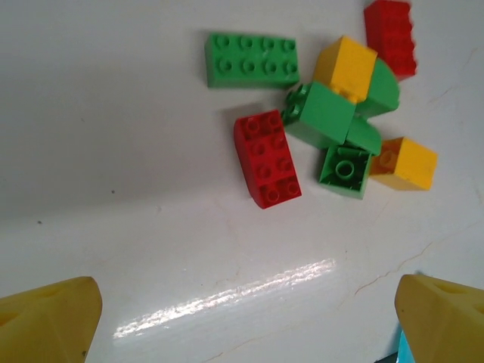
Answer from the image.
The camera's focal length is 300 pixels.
(1) Would moving the gripper 200 mm in its pointing direction leave it still before the loose legos at (325, 113)? Return a boolean.
Solution: false
(2) quick one: wrist camera frame, up or down for the fingers to point at the loose legos at (325, 113)
Solution: Move up in the image.
(3) Does the loose legos at (325, 113) lie left or right of the jaws?
Solution: Confirmed: right.
